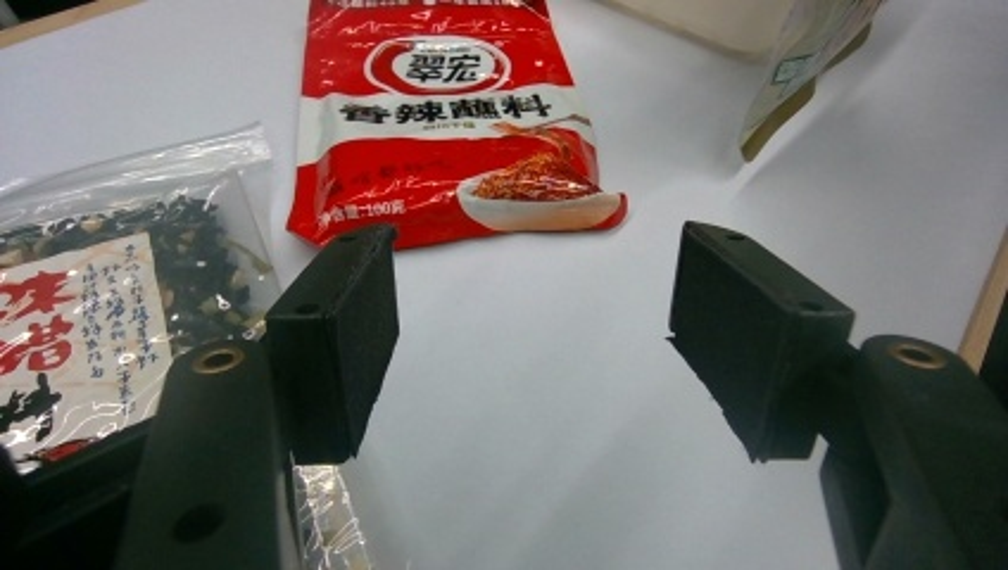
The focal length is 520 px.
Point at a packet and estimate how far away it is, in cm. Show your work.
Pixel: (445, 136)
Edges: (300, 124), (590, 124)
Apparent span = 590 − 300 = 290 px
Real span ≈ 15.4 cm
Distance = focal length × real span ÷ apparent span = 520 × 15.4 ÷ 290 = 27.6 cm
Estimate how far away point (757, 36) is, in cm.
32.0
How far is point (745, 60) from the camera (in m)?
0.335
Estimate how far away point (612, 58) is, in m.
0.331
